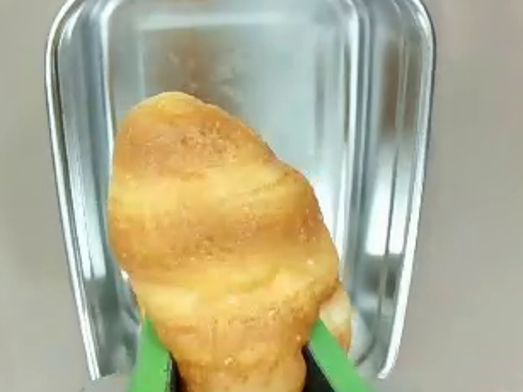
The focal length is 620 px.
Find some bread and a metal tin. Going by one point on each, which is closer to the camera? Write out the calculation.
Bread: at (222, 241), depth: about 11.8 cm
Metal tin: at (316, 51), depth: about 24.9 cm
Depths: 11.8 < 24.9
Closer to the camera: bread
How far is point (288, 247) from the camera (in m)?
0.12
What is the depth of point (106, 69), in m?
0.24
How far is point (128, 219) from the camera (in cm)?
12.0
